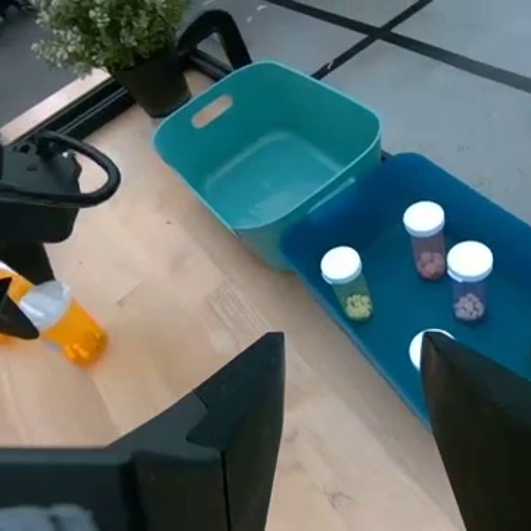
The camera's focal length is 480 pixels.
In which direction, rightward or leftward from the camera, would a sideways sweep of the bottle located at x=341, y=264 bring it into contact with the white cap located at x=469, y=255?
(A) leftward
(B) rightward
B
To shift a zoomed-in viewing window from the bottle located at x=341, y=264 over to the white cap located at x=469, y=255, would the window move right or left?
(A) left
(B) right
B
